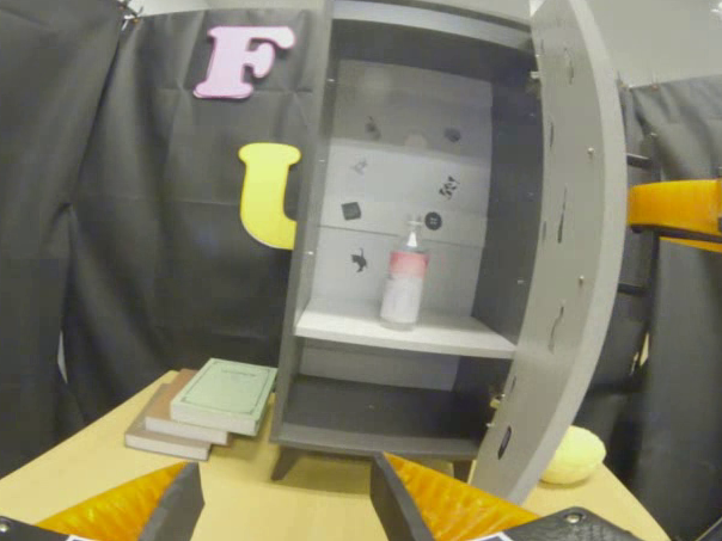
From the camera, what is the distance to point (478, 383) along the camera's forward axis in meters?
0.70

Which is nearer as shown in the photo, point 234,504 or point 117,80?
point 234,504

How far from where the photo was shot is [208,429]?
2.081 feet

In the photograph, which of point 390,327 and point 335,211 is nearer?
point 390,327

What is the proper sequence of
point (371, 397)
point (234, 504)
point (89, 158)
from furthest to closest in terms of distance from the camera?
point (89, 158)
point (371, 397)
point (234, 504)

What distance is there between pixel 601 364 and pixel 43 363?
1.63 metres

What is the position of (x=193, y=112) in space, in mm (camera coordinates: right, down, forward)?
(-485, -551, 983)

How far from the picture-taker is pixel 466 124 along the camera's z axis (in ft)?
2.73

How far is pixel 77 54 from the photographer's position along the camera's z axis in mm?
763

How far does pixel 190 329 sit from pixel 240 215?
0.39 meters

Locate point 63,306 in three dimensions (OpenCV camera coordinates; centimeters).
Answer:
(-89.4, 12.5, 90.1)

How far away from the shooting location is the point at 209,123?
0.99 meters

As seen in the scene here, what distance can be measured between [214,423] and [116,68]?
1.27 metres

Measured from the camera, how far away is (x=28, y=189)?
0.71 m

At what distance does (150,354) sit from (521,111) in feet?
3.91

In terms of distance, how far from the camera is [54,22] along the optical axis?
62.4 cm

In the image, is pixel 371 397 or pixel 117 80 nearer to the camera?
pixel 371 397

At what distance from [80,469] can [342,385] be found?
0.58 meters

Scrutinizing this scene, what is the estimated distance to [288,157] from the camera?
3.245 ft

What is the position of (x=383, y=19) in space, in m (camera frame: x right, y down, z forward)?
(0.066, -0.496, 0.536)

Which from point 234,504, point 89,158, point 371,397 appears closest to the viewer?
point 234,504

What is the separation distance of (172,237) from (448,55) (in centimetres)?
88.7

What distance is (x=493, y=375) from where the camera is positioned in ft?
2.10
